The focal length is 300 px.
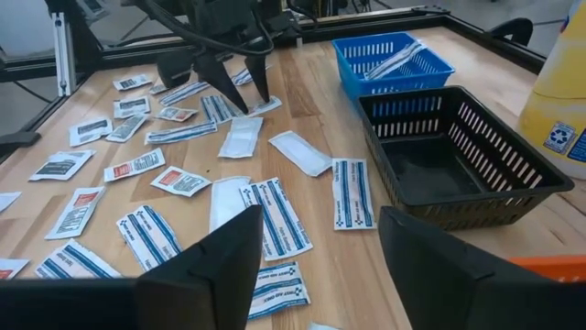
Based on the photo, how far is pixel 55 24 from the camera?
19.92 inches

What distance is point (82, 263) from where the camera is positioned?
9.27 inches

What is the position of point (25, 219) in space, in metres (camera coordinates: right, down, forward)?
(-0.255, 0.050, 0.281)

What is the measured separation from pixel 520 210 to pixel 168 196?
294mm

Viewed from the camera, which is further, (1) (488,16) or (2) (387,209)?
(1) (488,16)

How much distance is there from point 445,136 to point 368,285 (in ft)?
0.65

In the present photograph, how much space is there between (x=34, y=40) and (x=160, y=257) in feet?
12.71

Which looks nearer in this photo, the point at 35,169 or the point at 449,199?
the point at 449,199

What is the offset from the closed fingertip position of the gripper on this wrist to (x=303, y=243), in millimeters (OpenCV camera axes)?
(-3, 42, 126)

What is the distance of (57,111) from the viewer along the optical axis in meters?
0.45

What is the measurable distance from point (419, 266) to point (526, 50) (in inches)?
20.62

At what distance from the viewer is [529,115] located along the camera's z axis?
0.28 metres

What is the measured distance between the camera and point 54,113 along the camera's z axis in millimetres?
448

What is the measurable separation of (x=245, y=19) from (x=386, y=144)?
222mm

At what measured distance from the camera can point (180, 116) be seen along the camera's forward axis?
0.41m

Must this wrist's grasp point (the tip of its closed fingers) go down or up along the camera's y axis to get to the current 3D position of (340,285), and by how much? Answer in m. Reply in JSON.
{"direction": "down", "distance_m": 0.064}

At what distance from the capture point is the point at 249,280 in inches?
3.40

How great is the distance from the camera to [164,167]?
0.33 m

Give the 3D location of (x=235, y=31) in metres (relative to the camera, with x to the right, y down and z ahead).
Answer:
(-0.073, -0.168, 0.370)

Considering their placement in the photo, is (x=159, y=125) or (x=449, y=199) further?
(x=159, y=125)

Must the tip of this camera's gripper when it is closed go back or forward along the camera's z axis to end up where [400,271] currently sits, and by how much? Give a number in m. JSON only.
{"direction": "back", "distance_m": 0.020}

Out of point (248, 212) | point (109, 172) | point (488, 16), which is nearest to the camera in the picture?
point (248, 212)

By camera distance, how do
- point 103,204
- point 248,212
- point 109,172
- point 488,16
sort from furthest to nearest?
1. point 488,16
2. point 109,172
3. point 103,204
4. point 248,212

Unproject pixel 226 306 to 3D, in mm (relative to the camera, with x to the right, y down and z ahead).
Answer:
(-15, 32, 68)

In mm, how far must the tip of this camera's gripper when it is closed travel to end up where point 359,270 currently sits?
123

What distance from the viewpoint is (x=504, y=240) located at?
0.729 feet

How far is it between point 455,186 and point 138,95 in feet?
1.52
